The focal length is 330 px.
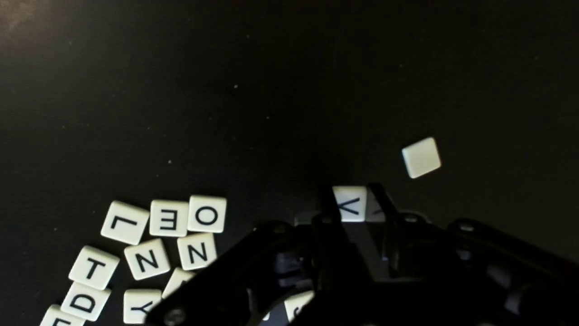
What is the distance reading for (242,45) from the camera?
16.4 centimetres

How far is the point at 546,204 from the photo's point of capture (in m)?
0.218

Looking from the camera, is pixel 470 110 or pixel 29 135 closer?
pixel 29 135

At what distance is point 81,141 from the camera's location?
6.34 inches

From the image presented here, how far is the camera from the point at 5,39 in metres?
0.147

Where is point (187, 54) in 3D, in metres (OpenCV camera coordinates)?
(-0.050, -0.054, 0.160)

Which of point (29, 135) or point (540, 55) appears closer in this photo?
point (29, 135)

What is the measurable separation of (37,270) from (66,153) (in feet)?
0.209

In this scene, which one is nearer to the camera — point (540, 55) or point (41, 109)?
point (41, 109)

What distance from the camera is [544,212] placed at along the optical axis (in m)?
0.219

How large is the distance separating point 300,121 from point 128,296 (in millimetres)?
133

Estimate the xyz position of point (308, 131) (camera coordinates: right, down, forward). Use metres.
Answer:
(0.009, -0.018, 0.179)

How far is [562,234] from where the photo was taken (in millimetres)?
226

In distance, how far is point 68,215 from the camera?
167 millimetres

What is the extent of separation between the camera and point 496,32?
0.605 feet

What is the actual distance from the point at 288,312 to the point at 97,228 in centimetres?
11.7

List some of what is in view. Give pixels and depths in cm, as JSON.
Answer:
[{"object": "blank-faced tile", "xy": [422, 158], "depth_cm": 19.3}]

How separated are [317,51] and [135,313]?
0.564 ft
